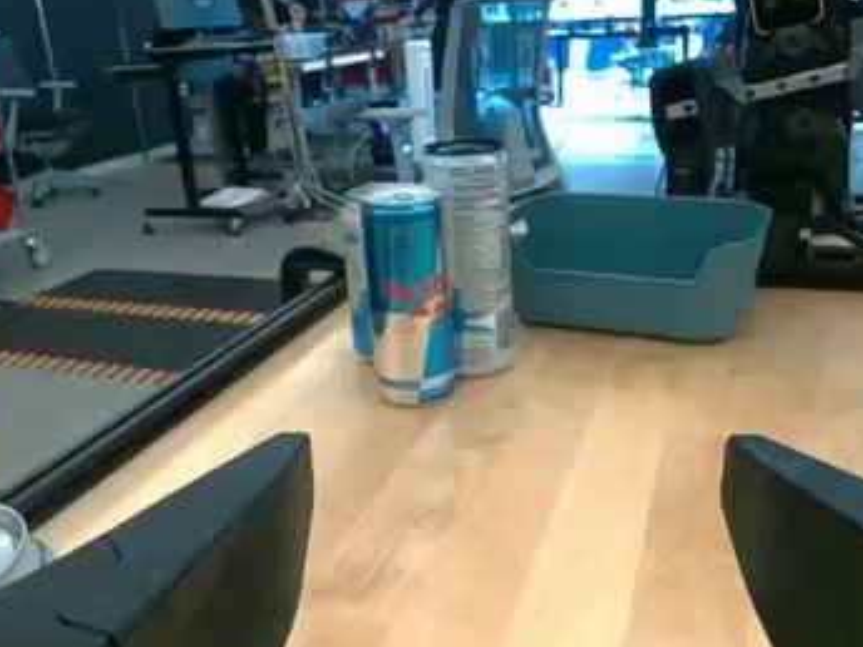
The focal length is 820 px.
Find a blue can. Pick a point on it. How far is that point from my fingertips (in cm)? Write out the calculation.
Where the fingertips would meet: pixel (536, 468), depth ≈ 11.0 cm
Blue can: pixel (400, 206), depth ≈ 52.6 cm
Forward = object depth − fingertip depth = 52.6 − 11.0 = 41.6 cm
Right of the fingertips ≈ -4.9 cm
Down from the fingertips ≈ -9.6 cm
Straight-line distance = √(forward² + right² + down²) = √(41.6² + (-4.9)² + (-9.6)²) = 43.0 cm
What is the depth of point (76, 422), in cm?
233.0
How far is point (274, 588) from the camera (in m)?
0.09
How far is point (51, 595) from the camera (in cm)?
6.3
